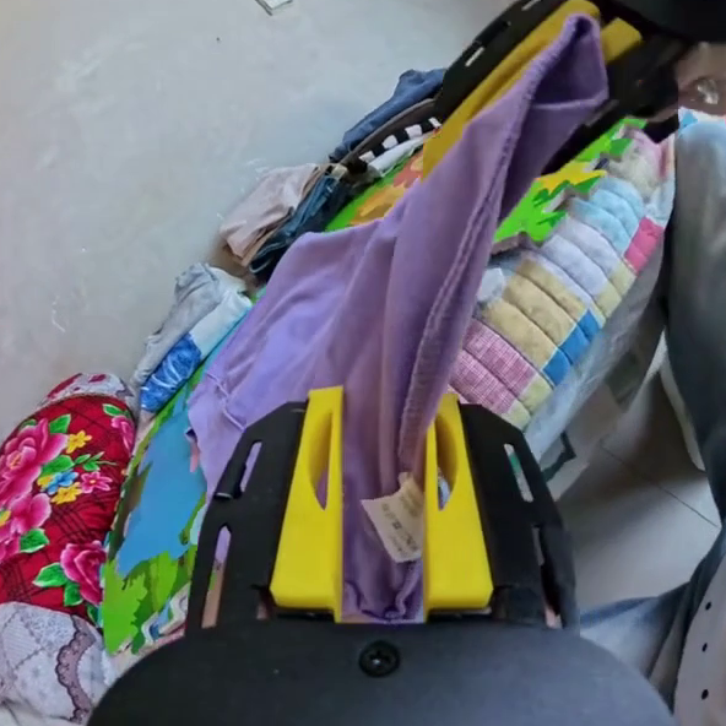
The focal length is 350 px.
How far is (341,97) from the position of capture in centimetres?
124.8

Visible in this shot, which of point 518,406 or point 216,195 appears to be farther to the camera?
point 216,195

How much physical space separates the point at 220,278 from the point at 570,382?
1041 millimetres

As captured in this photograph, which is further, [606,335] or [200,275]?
[200,275]

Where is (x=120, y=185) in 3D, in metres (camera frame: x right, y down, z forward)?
(-0.938, -0.691, 1.056)

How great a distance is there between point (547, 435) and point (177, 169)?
1.475 metres

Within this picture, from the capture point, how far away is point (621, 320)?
0.395 meters

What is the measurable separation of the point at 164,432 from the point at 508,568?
927 millimetres

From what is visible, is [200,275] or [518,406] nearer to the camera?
[518,406]

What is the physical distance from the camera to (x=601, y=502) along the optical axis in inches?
29.14

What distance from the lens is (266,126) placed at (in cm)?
119.5

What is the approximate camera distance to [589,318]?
338mm

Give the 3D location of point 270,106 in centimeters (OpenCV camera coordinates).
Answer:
(-38.8, -104.1, 116.6)

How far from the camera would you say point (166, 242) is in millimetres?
1208

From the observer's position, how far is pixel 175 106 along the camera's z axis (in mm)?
1026

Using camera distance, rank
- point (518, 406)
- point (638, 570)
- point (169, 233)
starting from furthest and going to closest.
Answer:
point (169, 233)
point (638, 570)
point (518, 406)

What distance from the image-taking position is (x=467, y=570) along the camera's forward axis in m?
0.060

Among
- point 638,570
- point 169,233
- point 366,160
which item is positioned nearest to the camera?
point 638,570

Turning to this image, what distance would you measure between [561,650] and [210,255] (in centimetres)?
149.8

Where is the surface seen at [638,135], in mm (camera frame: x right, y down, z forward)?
(389, -341, 339)

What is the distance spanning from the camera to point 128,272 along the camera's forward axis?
118.0 cm

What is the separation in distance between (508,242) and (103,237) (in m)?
1.433

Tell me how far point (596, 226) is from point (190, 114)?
1.442 m
